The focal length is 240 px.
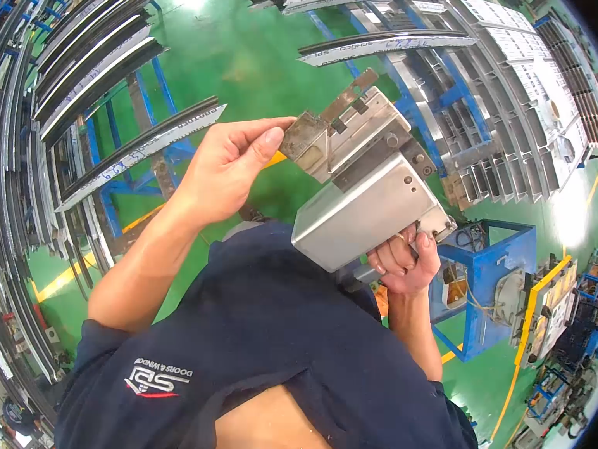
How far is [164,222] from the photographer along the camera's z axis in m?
0.205

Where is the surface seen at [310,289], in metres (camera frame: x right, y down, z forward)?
(0.015, 0.080, 0.289)

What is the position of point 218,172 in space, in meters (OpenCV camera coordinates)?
(-0.068, -0.045, 0.193)

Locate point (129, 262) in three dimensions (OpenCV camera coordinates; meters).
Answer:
(-0.192, 0.043, 0.218)

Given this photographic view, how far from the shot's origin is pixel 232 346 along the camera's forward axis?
0.195 m

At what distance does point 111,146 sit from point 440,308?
2.326 meters

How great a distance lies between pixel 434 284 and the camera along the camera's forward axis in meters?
1.297

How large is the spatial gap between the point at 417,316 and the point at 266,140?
0.329 m

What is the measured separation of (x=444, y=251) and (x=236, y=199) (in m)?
1.266

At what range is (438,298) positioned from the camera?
4.265 feet

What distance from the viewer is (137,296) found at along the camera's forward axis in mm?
222

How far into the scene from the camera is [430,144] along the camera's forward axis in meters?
0.639

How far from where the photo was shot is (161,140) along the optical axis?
554 millimetres

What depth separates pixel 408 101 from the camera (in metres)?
0.644

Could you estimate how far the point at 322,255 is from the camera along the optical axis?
0.269 meters
